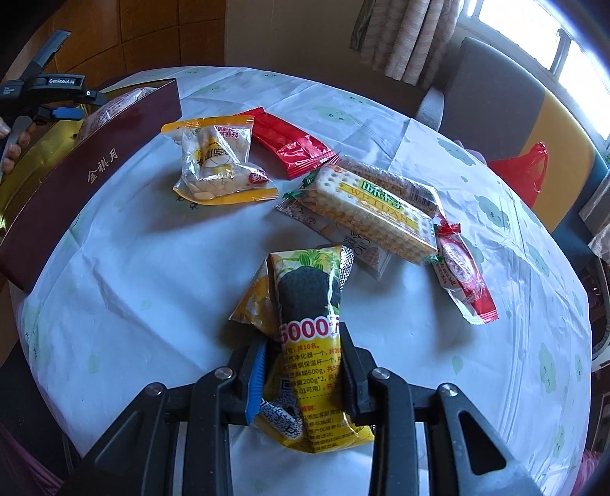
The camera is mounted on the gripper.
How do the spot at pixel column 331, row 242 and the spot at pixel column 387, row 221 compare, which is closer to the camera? spot at pixel column 387, row 221
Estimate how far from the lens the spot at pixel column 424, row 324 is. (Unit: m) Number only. 0.136
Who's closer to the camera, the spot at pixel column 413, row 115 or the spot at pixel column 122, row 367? spot at pixel column 122, row 367
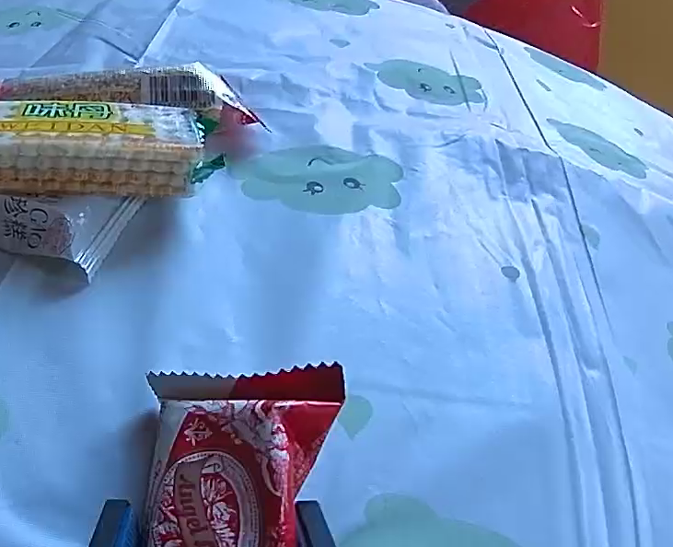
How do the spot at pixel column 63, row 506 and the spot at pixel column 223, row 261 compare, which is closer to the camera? spot at pixel column 63, row 506
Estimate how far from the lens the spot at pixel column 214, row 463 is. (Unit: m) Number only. 0.107
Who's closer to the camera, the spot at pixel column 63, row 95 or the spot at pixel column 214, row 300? spot at pixel column 214, row 300
